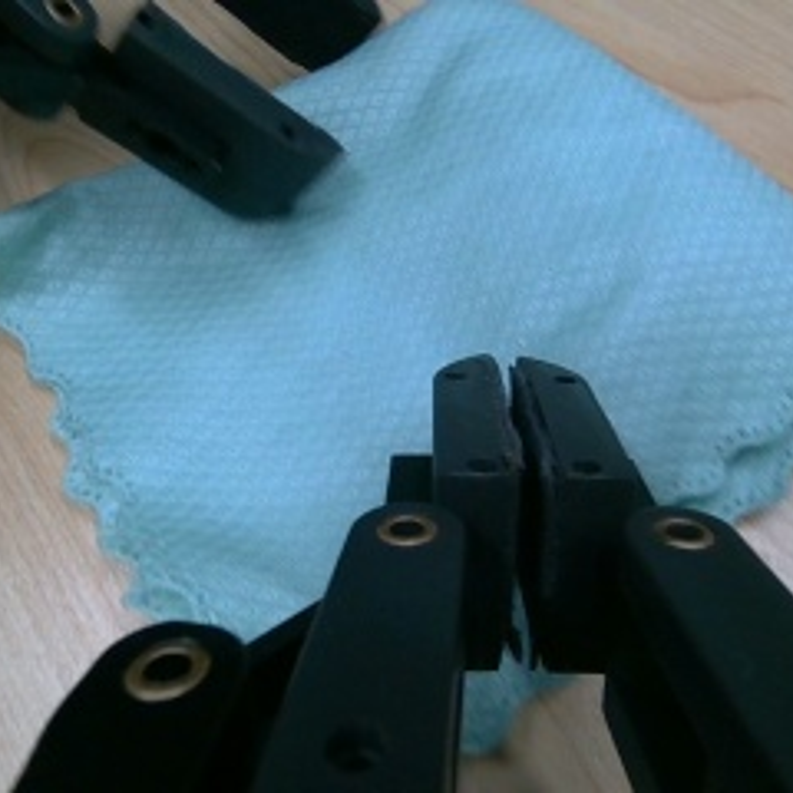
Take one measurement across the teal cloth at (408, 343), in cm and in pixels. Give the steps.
Real size ~ 13.2 cm
Edge pixels: (81, 498), (763, 176)
Size in pixels = sqrt((763 - 81)**2 + (498 - 176)**2) = 754 px
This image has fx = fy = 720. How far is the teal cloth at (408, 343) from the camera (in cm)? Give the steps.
Distance = focal length * real size / size in pixels = 720 * 13.2 / 754 = 12.6 cm
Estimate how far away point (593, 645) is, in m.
0.074
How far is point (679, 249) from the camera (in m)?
0.124
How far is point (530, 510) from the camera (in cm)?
8.0
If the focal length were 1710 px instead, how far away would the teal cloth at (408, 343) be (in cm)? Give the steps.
Distance = focal length * real size / size in pixels = 1710 * 13.2 / 754 = 29.9 cm
